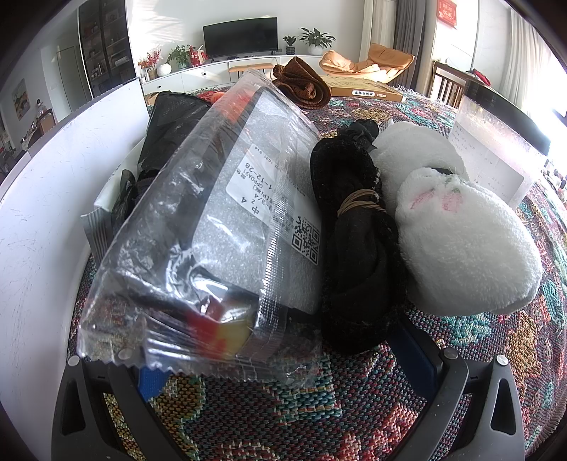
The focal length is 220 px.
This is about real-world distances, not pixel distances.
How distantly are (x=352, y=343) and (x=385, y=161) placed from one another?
101mm

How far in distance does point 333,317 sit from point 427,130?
0.131m

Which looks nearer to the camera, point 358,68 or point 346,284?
point 346,284

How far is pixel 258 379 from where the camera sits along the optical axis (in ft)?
0.277

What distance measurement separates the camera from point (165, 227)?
2.17 inches

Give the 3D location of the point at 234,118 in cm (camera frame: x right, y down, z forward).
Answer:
(-2.7, -6.4, 9.7)

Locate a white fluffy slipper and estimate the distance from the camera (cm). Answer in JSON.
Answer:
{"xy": [461, 255], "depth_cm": 6.2}

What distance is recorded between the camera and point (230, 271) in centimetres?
6.8

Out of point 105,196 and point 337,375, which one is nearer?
point 105,196

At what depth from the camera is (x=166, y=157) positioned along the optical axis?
80 mm

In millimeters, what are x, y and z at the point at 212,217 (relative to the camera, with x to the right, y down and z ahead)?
(-25, -9, 69)

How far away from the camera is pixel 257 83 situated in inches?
5.46

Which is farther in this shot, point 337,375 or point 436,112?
point 436,112

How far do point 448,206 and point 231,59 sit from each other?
9.414 ft

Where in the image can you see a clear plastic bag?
(226, 226)

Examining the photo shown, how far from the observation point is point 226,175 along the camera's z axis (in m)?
0.080

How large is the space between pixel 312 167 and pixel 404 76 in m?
2.783

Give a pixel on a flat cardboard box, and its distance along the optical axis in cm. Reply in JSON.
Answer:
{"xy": [364, 93], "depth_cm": 33.9}

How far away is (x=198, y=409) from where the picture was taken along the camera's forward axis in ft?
0.259

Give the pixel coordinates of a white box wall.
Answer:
[35, 212]

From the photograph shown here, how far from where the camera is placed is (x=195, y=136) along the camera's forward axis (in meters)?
0.072
